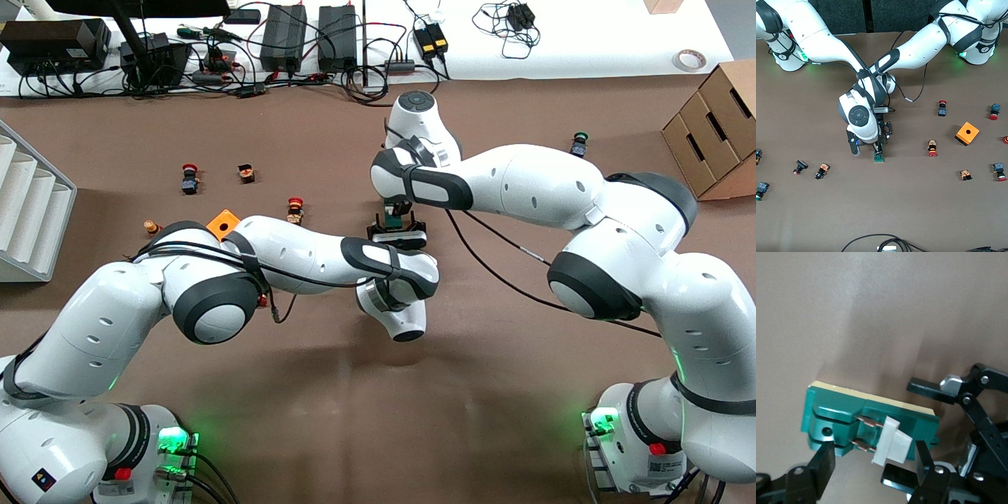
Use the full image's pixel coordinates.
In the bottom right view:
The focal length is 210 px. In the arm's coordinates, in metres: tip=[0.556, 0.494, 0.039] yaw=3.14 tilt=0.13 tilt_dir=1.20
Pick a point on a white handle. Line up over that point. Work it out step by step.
White handle: at (893, 446)
Going straight down, the gripper lands at: (873, 452)
Gap right in the picture ≈ 0.016 m
Gap up in the picture ≈ 0.006 m
Picture right, in the arm's axes = (cos(yaw), sin(yaw)) = (cos(3.14), sin(3.14)) = (-1.000, 0.002)
Picture up, in the arm's axes = (-sin(yaw), cos(yaw)) = (-0.002, -1.000)
Move = gap right × picture right + gap up × picture up = 0.016 × (-1.000, 0.002) + 0.006 × (-0.002, -1.000) = (-0.016, -0.006) m
Target = tip + move = (0.556, 0.494) + (-0.016, -0.006) = (0.540, 0.488) m
Distance to move = √((-0.016)² + (-0.006)²) = 0.017 m
Already lined up (within 0.02 m)? 0.017 < 0.02, so yes
